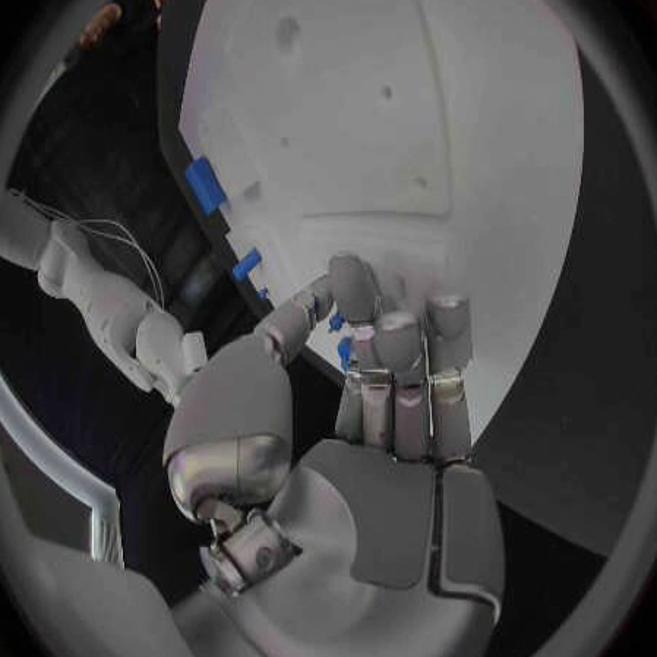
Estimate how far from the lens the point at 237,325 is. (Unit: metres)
That's 1.409 metres.

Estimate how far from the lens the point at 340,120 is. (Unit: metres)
That's 0.073 metres.

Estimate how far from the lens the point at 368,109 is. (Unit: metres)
That's 0.063 metres.

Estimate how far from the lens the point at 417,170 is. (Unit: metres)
That's 0.066 metres.

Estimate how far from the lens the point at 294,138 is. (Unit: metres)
That's 0.096 metres.

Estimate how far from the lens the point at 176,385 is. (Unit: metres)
That's 0.234 metres.

